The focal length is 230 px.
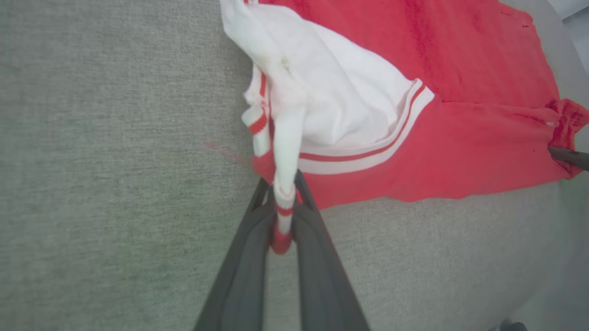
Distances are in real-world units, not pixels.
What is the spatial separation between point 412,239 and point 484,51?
8.36 inches

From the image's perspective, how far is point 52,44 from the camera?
0.11 metres

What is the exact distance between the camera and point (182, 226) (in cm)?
11.3

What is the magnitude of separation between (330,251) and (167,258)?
0.286 ft

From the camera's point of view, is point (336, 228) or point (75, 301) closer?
point (75, 301)

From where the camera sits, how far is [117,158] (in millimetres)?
108

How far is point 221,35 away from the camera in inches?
5.44

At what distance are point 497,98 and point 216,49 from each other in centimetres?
25.4

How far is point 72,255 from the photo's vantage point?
0.10 m

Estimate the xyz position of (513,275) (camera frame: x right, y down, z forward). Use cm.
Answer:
(21.4, 11.5, 20.6)

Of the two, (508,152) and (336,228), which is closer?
(336,228)

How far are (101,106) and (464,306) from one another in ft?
0.95

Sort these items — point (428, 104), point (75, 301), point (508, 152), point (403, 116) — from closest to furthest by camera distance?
point (75, 301), point (403, 116), point (428, 104), point (508, 152)

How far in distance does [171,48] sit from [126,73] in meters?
0.03

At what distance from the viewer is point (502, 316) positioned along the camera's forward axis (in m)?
0.20

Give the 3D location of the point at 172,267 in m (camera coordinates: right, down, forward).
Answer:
(-0.059, 0.055, 0.109)

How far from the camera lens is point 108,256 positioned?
0.10 meters

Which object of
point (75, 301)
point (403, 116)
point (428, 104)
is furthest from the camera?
point (428, 104)

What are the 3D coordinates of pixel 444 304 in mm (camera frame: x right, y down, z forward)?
(119, 116, 171)

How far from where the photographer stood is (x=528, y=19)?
0.29 meters

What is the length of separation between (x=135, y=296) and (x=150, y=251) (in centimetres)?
2.1

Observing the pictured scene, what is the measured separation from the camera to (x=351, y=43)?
0.420ft

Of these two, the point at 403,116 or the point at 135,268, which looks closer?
the point at 135,268
